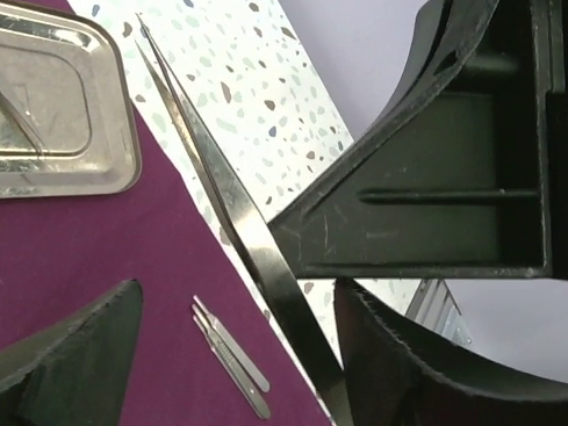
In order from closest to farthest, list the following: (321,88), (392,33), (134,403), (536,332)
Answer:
(134,403)
(392,33)
(321,88)
(536,332)

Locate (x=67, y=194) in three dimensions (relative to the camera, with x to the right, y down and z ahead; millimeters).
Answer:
(-170, -15, 347)

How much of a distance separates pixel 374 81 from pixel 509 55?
22.73 inches

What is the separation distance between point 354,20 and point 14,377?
68.1 centimetres

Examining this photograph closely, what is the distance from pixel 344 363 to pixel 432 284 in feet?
2.230

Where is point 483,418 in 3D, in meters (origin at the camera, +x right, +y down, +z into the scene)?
(0.023, 0.024, 0.054)

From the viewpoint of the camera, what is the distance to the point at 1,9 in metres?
0.349

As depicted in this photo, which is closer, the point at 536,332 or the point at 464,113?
the point at 464,113

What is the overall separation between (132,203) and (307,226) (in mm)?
300

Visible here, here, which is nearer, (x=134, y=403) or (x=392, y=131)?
(x=392, y=131)

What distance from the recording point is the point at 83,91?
0.386 m

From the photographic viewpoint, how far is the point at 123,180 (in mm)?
390

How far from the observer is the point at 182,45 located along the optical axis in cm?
49.6

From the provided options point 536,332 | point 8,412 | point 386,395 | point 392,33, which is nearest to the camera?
point 8,412

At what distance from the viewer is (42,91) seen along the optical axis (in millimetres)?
358

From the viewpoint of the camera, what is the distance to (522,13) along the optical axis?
13.2 centimetres

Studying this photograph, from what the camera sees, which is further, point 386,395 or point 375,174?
point 375,174

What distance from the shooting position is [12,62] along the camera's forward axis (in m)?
0.345

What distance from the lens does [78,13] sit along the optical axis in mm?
406

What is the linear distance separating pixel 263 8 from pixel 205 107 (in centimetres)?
22.7

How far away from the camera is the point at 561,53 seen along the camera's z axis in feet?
0.428

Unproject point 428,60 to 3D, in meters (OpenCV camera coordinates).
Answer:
(0.048, -0.051, 0.152)

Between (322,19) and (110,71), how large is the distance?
38.3 centimetres
